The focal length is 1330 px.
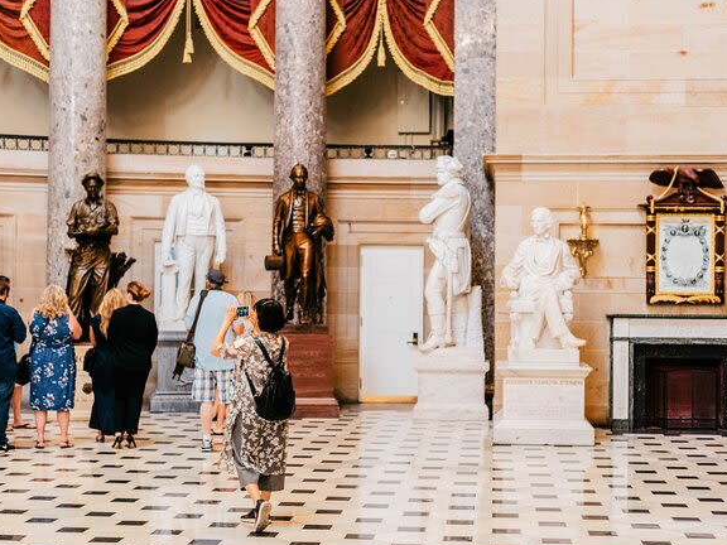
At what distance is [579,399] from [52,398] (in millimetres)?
4734

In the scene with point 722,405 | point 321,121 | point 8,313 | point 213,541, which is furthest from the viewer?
point 321,121

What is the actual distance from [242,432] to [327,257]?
9.45 metres

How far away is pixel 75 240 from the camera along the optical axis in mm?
15104

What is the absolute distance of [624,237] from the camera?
13.6 m

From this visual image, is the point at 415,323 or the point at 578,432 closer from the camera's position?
the point at 578,432

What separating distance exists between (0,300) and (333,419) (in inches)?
178

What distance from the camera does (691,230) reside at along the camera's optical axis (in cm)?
1345

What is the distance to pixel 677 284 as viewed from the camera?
13459mm

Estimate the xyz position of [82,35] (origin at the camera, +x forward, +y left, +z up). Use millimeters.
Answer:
(15807, 3346, 2820)

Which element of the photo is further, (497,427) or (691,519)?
(497,427)

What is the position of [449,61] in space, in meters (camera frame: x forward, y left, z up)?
(16.43, -1.07, 2.62)

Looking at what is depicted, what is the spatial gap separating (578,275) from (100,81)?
6570 millimetres

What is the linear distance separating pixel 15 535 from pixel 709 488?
4.85m

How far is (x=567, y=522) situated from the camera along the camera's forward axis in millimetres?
8055

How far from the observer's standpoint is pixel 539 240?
12652 millimetres

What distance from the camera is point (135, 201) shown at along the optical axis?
16730 mm

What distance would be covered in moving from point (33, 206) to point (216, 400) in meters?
6.04

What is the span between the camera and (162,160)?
55.4 feet

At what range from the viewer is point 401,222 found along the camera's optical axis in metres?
17.0

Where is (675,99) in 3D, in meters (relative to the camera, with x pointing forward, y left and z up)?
(13.68, -3.23, 1.79)

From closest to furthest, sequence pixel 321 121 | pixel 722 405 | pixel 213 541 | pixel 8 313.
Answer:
pixel 213 541, pixel 8 313, pixel 722 405, pixel 321 121
